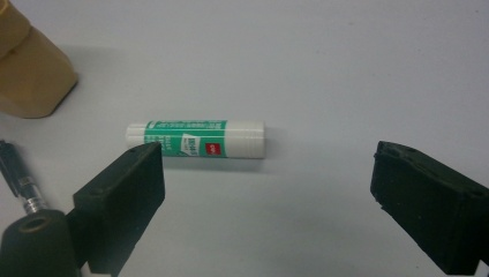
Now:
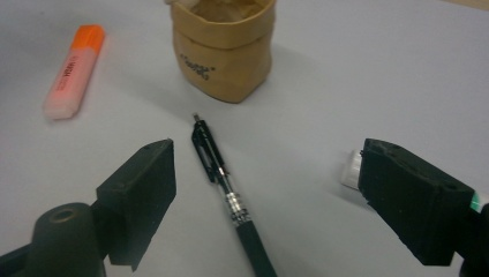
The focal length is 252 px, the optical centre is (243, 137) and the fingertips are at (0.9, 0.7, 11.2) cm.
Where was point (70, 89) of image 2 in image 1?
out of view
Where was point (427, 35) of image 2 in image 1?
out of view
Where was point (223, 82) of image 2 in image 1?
[12, 101]
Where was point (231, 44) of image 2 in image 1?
out of view
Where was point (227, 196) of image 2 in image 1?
[26, 203]
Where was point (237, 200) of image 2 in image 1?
[34, 204]
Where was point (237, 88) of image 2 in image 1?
[31, 102]
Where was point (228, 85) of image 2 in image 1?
[20, 103]
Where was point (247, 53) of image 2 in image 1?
[9, 67]
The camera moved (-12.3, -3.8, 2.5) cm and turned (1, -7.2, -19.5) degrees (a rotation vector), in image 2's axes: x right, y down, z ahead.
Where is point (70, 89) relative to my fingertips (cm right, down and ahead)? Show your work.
In image 1: out of view, so can't triangulate
Depth by eye ≈ 21.1 cm
Right of the camera ≈ -14.7 cm
Down from the camera ≈ -4.1 cm
From the fingertips = (right, down, depth) - fingertips = (-14.7, -4.1, 21.1) - (0.9, 0.7, 11.2) = (-15.6, -4.8, 9.9) cm
Would closing now pinch that exact spot? no
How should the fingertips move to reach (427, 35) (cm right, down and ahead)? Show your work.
In image 1: out of view, so can't triangulate
Depth by eye ≈ 26.4 cm
Right of the camera ≈ 19.5 cm
Down from the camera ≈ -10.9 cm
From the fingertips = (right, down, depth) - fingertips = (19.5, -10.9, 26.4) - (0.9, 0.7, 11.2) = (18.6, -11.6, 15.2) cm
Would closing now pinch that exact spot? no
